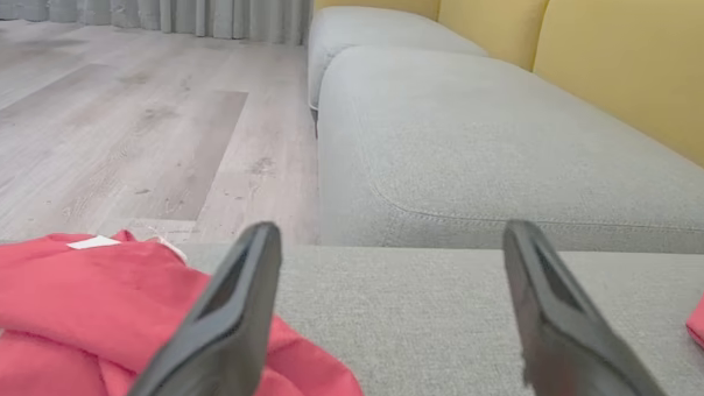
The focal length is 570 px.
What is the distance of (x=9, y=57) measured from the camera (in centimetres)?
247.6

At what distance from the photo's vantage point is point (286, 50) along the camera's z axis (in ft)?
10.814

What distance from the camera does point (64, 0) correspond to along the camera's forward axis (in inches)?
134.61

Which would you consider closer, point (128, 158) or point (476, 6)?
point (128, 158)

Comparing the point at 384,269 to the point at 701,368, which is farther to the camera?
the point at 384,269

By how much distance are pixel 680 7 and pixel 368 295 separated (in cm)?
97.4

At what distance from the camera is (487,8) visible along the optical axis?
1.999 metres

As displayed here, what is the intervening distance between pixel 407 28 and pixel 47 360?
79.95 inches

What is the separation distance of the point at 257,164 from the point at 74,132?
568 millimetres

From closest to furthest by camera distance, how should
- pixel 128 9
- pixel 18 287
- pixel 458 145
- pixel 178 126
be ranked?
pixel 18 287 → pixel 458 145 → pixel 178 126 → pixel 128 9

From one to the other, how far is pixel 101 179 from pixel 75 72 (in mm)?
1190

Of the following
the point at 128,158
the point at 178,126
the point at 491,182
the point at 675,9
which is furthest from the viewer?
the point at 178,126

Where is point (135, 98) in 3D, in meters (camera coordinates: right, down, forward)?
(-0.778, -0.360, 2.103)

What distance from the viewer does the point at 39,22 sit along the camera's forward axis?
336.1cm

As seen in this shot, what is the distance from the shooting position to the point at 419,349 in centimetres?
31.2

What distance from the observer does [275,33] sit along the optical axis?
11.710 ft

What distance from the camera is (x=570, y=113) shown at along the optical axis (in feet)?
3.205

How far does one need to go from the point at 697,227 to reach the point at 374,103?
536 millimetres

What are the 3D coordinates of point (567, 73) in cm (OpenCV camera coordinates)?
(54.8, -31.6, 141.7)

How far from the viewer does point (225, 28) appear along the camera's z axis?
3.528 metres

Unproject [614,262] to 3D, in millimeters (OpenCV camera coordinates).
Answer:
(216, 53, 455)

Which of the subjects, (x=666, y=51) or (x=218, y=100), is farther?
(x=218, y=100)

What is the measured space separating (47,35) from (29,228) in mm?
2311
